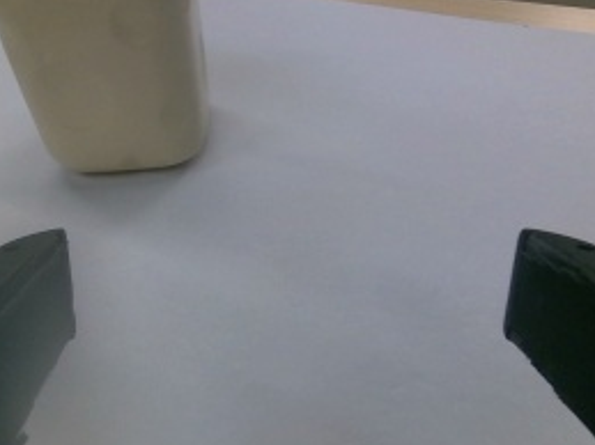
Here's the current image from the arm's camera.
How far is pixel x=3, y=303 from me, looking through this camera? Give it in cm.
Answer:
6.7 cm from the camera.
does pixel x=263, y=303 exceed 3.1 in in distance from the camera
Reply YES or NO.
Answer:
YES
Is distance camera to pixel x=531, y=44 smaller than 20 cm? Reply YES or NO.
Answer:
NO
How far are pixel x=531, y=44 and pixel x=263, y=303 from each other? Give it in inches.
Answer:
Around 10.6 in, point to point.
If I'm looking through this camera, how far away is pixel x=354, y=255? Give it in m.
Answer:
The depth is 0.207 m.
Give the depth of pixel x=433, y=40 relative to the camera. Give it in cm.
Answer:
I'd say 35.0 cm.
